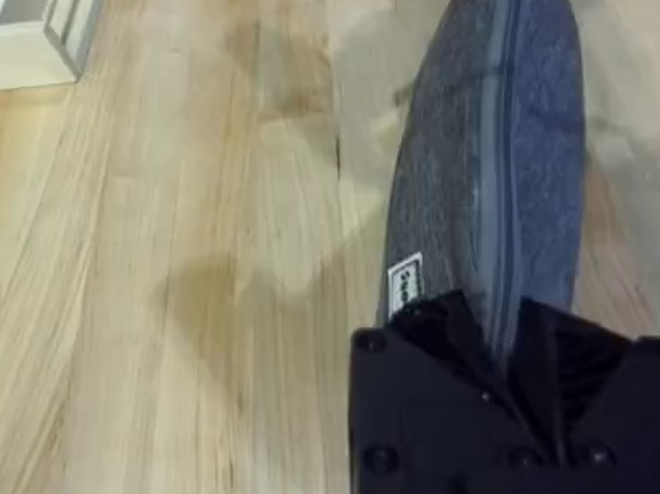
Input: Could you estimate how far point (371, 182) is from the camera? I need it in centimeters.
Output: 31.6
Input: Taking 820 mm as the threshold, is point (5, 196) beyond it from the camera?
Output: No.
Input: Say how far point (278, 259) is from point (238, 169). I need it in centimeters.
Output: 6.5
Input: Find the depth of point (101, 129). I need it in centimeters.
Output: 36.4
